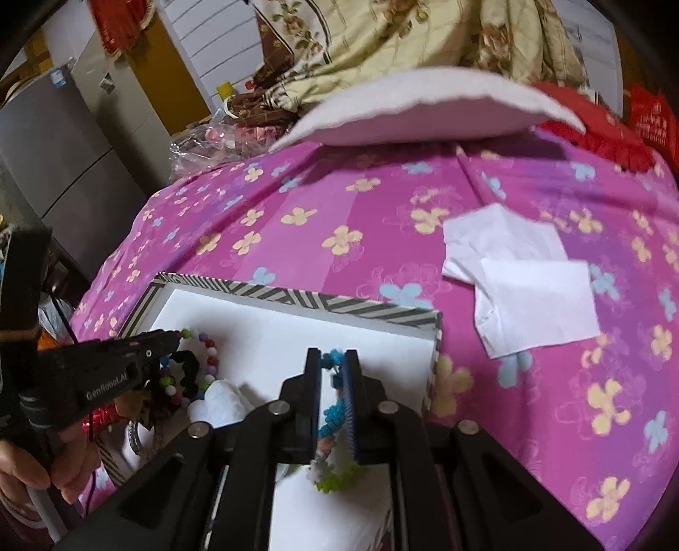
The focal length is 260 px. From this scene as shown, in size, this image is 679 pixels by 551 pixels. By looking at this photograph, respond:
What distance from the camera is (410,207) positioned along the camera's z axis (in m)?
0.260

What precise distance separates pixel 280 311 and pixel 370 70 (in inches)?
26.50

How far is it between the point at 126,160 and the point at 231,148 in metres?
1.129

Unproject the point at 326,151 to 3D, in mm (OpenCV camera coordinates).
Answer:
(-2, -240, 406)

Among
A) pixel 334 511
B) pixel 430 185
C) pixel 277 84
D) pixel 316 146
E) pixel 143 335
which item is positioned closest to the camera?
pixel 334 511

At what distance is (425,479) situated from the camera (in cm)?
4.7

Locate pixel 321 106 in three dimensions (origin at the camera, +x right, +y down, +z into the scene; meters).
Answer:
(-0.008, -0.258, 0.298)

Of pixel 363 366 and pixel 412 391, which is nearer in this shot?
pixel 412 391

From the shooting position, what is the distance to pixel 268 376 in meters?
0.187

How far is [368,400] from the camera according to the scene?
8.5 cm

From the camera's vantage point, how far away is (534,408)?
0.103 meters

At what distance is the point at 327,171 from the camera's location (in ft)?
1.193

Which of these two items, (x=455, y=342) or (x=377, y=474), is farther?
(x=455, y=342)

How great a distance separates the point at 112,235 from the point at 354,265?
1.345 meters

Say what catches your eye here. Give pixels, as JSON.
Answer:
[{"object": "woven bracelet", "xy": [333, 418]}]

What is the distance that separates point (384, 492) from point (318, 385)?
0.295ft

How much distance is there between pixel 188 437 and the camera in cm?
6.1

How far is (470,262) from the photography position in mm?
166
